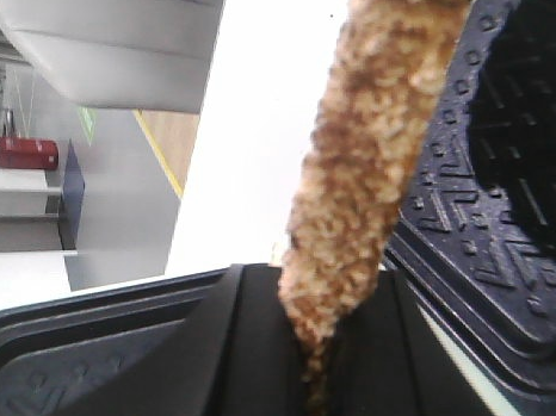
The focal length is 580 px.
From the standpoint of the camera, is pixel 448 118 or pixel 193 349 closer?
pixel 193 349

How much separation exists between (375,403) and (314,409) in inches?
1.10

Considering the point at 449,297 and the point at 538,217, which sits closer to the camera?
the point at 538,217

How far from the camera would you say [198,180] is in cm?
59.6

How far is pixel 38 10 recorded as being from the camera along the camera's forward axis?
1156 millimetres

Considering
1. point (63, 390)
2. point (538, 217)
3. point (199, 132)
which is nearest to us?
point (538, 217)

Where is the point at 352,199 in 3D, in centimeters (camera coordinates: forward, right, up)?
(9.2, 1.2, 0.1)

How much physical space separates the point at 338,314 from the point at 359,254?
0.011m

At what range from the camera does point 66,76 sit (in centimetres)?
115.1

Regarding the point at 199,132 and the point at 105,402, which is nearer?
the point at 105,402

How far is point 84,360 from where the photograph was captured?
216mm

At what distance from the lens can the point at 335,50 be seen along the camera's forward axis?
0.090m

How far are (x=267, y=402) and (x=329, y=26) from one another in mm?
346

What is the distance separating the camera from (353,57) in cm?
8.6

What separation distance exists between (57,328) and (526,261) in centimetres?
16.5

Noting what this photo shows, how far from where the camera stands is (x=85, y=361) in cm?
21.5

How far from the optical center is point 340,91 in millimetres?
88

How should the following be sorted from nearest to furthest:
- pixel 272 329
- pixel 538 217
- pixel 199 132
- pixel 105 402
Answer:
pixel 105 402, pixel 272 329, pixel 538 217, pixel 199 132

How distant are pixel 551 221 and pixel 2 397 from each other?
0.183 meters

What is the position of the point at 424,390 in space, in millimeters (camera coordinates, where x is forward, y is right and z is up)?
(79, 20, -24)

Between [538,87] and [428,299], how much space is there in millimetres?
88

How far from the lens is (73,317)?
0.228 m

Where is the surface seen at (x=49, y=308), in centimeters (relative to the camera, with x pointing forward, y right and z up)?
(22.8, -8.5, -3.7)
